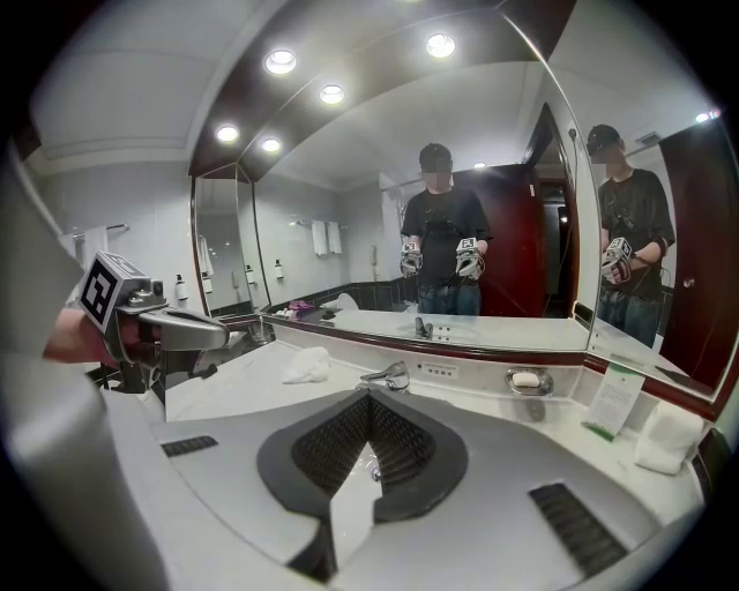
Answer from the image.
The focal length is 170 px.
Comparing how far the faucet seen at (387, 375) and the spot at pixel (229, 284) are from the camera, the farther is the spot at pixel (229, 284).
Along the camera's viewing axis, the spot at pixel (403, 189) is 176 cm out.
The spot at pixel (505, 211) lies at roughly 115 cm from the camera.
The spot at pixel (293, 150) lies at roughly 112 cm from the camera.
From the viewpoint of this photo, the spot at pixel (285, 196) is 141 cm away.
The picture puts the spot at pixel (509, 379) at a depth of 30 cm.
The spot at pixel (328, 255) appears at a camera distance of 188 cm.
